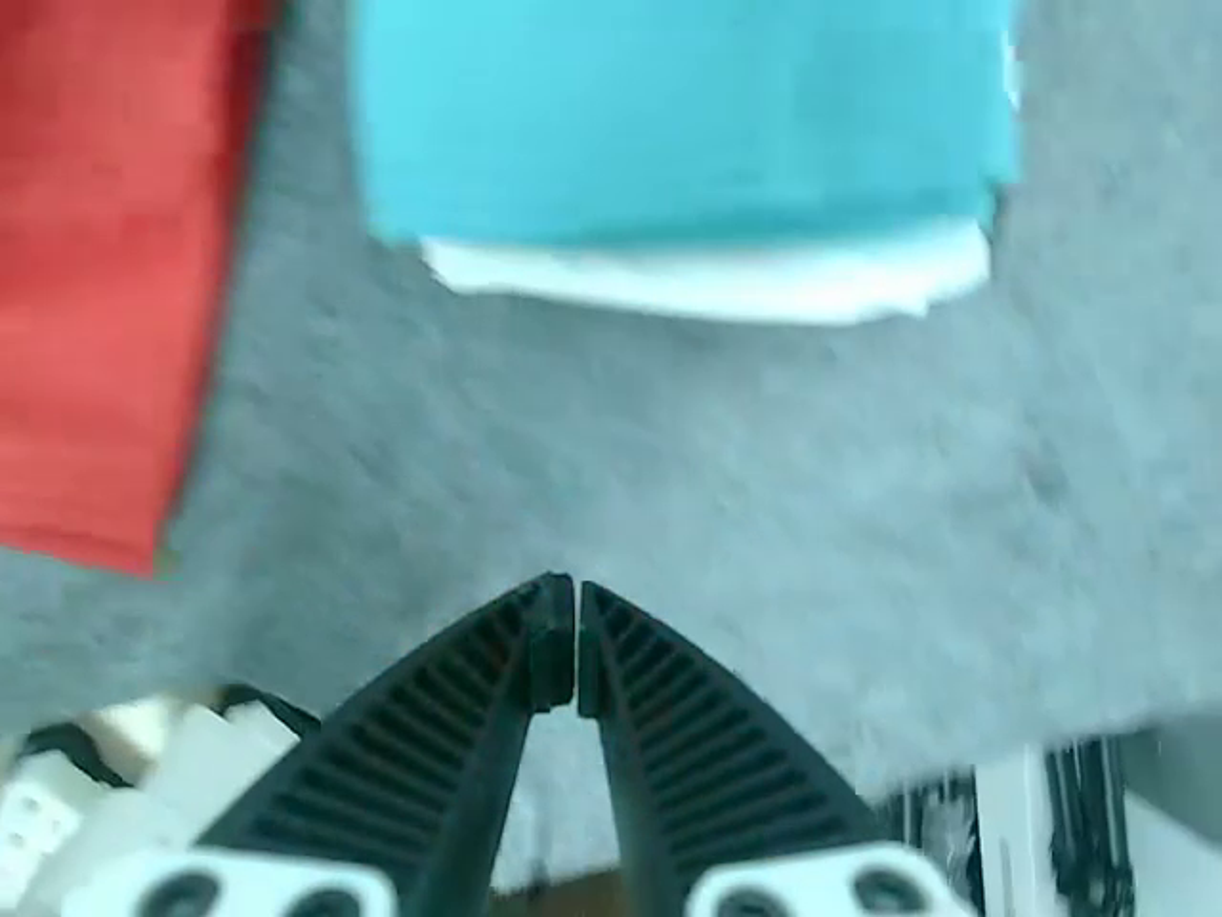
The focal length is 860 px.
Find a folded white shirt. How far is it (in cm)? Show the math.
Pixel: (707, 281)
Edge pixels: (451, 289), (989, 266)
Size in pixels = sqrt((989 - 451)^2 + (289 - 266)^2) = 538 px
Actual size: about 14.2 cm
Distance = focal length * actual size / size in pixels = 860 * 14.2 / 538 = 22.7 cm
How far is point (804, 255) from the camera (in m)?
0.213
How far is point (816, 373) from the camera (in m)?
0.267
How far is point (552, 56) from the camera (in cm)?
17.8
